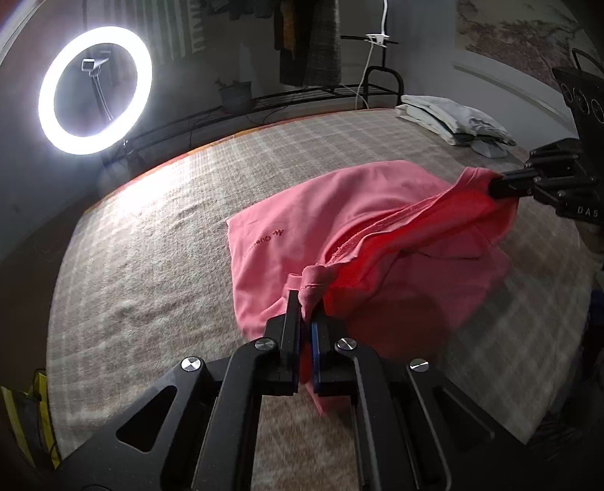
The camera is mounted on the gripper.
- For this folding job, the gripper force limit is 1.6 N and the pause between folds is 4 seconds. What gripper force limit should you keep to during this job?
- The gripper force limit is 1.6 N.
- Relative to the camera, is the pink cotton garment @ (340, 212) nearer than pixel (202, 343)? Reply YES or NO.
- NO
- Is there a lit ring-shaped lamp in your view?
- Yes, there is.
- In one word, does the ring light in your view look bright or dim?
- Bright
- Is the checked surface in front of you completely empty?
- No, it isn't.
